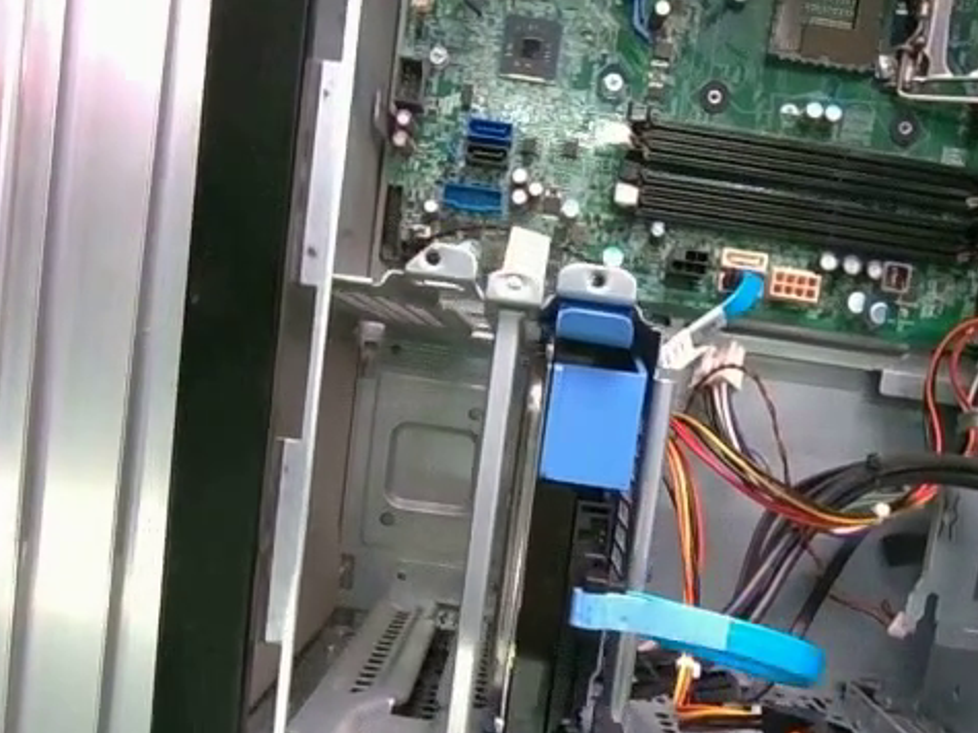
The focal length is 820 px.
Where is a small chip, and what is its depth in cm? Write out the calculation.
Position in the image: (534, 42)
Edges: (504, 45), (559, 52)
Apparent span = √((559 - 504)² + (52 - 45)²) = 55 px
Physical span ≈ 2.1 cm
Depth = focal length × physical span / apparent span = 820 × 2.1 / 55 = 31.3 cm
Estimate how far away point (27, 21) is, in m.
0.319
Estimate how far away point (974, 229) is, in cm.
30.9
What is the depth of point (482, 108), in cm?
30.9
